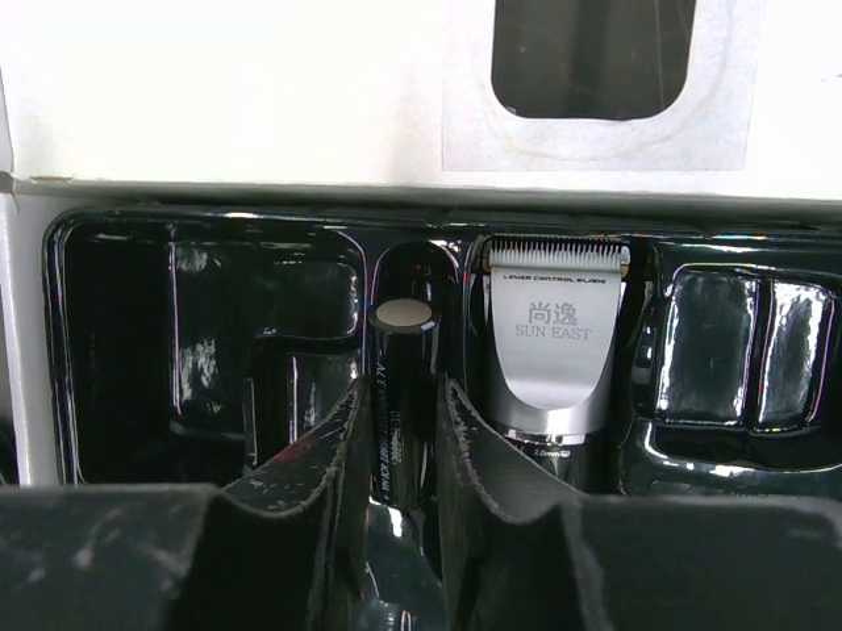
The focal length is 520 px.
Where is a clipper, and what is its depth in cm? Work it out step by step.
Location: (557, 288)
Endpoints: (490, 354), (611, 367)
Size in the image = √((611 - 490)² + (367 - 354)²) = 122 px
True size ≈ 3.5 cm
Distance from the camera = focal length · true size / size in the image = 520 · 3.5 / 122 = 14.9 cm
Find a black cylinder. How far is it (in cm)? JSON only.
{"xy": [404, 322], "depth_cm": 13.0}
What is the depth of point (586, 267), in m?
0.152
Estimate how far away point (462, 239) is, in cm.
14.4
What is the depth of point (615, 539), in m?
0.035
